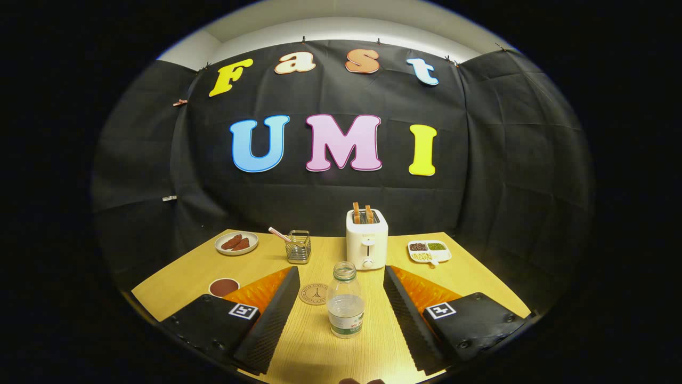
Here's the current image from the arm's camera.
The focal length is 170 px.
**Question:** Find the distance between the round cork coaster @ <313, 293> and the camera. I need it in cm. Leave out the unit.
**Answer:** 36.8

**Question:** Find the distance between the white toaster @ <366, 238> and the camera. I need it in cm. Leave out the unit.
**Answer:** 46.1

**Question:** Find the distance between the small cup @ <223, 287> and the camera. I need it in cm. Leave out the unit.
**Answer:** 26.6

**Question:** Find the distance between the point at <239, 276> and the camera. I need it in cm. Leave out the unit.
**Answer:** 41.2

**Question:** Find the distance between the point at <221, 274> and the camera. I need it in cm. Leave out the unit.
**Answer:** 39.3

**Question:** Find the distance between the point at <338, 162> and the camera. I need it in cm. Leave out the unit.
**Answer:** 75.0

